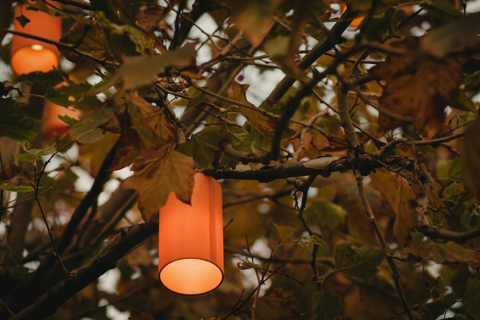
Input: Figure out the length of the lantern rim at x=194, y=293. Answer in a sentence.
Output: In real life, the lantern rim at x=194, y=293 is about 15.3 centimeters long.
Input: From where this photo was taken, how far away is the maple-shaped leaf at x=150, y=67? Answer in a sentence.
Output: The maple-shaped leaf at x=150, y=67 sits 84.2 centimeters from the camera.
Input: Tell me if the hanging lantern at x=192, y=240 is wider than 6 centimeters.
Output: yes
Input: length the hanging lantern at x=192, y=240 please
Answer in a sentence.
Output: Based on the photo, the length of the hanging lantern at x=192, y=240 is estimated at 27.6 centimeters.
